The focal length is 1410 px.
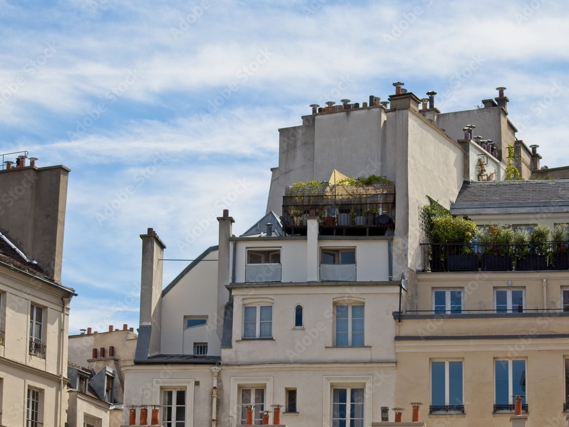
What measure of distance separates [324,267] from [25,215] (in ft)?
34.3

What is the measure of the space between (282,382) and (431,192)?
10217 millimetres

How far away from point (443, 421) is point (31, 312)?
13.7 meters

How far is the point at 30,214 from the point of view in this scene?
160ft

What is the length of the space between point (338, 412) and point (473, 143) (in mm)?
16883

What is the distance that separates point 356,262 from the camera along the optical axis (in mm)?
48585

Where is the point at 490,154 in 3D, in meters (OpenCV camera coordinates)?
(8.92, -2.55, 61.33)

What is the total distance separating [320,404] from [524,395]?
21.3ft

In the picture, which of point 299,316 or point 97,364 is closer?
point 299,316

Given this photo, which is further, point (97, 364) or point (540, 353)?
point (97, 364)

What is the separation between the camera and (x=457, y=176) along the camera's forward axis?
5556 centimetres

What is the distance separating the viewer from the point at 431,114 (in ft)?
213

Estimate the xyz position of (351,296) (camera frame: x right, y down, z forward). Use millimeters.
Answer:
(2216, 2770, 47114)

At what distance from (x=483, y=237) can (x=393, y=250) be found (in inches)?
150

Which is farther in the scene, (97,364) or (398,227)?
(97,364)

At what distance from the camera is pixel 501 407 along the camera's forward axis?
44.3m

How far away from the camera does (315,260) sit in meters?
48.1

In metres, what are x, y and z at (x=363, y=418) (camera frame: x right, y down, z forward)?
(2.53, 6.54, 45.05)

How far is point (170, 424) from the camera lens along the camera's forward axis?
1825 inches

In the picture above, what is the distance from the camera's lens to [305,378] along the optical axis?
46164mm

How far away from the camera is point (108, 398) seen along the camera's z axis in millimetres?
55444
